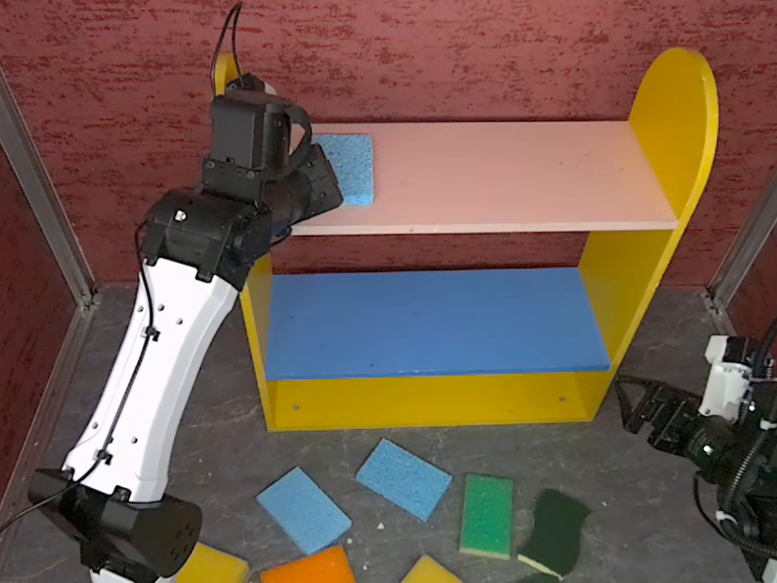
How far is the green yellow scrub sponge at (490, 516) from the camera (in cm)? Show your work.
Edges: (486, 556), (493, 476)
True size ≈ 11.5 cm
Size in pixels = √((493 - 486)² + (556 - 476)²) = 80 px
Focal length ≈ 670 px
Depth = focal length · true size / size in pixels = 670 · 11.5 / 80 = 96.3 cm
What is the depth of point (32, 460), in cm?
105.9
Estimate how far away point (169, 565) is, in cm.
54.7
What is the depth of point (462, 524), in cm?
93.5
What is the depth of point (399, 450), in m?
1.01
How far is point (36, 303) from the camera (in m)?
1.12
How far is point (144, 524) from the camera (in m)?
0.48
